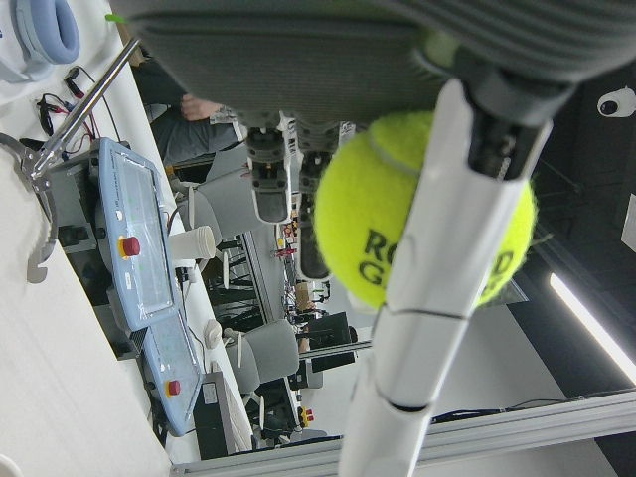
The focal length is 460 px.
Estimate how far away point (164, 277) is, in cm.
84.9
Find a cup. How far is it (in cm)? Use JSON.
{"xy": [193, 243], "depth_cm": 107.7}
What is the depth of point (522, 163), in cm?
7.4
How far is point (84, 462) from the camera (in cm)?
53.2
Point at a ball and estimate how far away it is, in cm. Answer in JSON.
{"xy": [365, 193], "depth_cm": 9.7}
